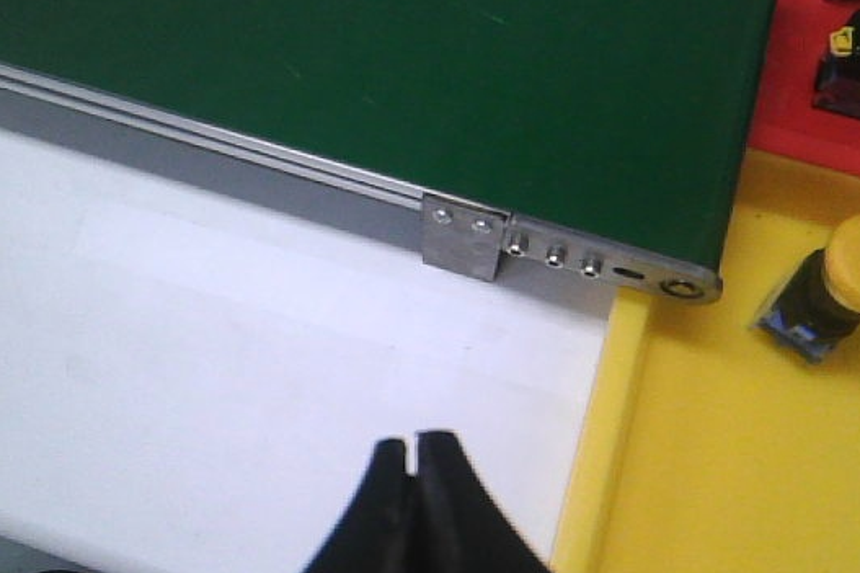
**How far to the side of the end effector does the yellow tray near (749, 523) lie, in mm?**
132 mm to the right

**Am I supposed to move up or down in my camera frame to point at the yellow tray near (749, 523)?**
Down

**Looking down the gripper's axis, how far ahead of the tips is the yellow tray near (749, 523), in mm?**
~172 mm

